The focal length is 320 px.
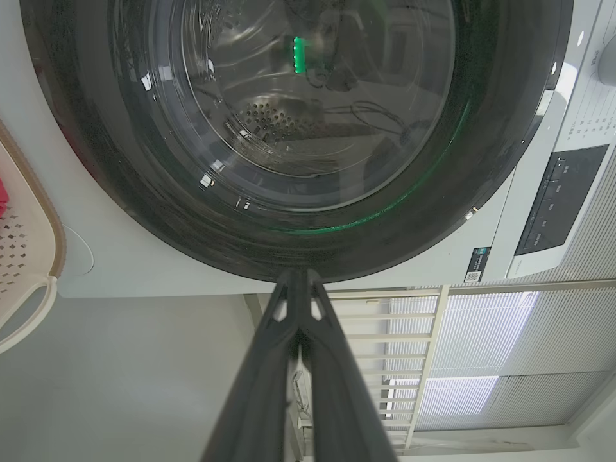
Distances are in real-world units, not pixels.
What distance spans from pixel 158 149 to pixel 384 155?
24.3 cm

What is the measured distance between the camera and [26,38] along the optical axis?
0.258 metres

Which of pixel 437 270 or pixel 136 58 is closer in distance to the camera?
pixel 136 58

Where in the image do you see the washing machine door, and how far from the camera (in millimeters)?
(90, 147), 311 millimeters

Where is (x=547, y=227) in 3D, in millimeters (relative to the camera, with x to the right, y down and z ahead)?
(321, -5, 409)

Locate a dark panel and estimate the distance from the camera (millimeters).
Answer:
(561, 199), 383 millimeters

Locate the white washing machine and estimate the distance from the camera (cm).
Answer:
(168, 273), 45.9 cm

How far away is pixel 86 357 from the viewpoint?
0.590 m

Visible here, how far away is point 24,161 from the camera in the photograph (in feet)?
1.119

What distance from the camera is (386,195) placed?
0.354 m

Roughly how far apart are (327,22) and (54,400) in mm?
697

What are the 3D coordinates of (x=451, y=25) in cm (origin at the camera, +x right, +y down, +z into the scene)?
(12.8, -18.3, 26.8)

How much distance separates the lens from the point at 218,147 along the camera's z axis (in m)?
0.365

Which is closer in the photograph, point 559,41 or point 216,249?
point 559,41

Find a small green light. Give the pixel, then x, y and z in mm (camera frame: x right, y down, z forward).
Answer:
[298,54], at (-9, -183, 316)

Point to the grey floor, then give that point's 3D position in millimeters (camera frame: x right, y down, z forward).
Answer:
(109, 385), at (-415, 324, 647)

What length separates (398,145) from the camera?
13.15 inches

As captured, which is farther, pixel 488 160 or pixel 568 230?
pixel 568 230

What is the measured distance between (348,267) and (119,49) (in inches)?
12.89

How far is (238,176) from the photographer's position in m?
0.376

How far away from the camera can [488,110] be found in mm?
280

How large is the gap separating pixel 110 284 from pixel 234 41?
15.64 inches
